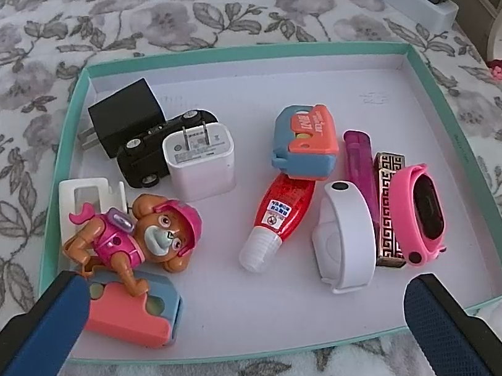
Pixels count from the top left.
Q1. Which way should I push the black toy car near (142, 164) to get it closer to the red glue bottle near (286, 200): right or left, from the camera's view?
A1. Right.

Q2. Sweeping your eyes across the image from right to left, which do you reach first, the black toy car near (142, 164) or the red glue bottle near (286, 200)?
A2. The red glue bottle.

